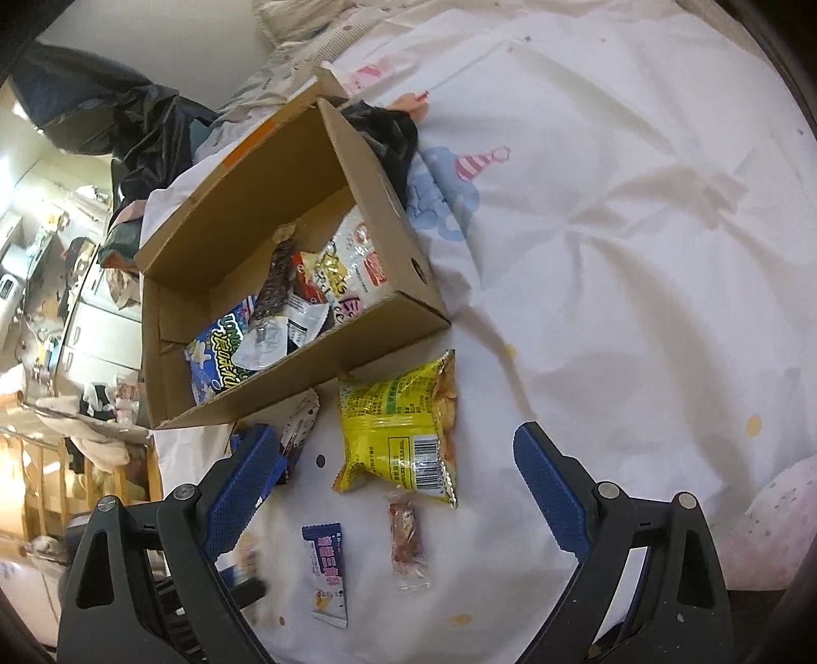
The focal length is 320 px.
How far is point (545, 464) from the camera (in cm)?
8.1
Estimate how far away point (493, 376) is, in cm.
18.2
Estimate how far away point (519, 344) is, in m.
0.173
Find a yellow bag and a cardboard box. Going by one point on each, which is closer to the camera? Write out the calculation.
Yellow bag: at (398, 423), depth ~ 16.9 cm
Cardboard box: at (305, 167), depth ~ 24.3 cm
Comparison: 16.9 < 24.3
Closer to the camera: yellow bag
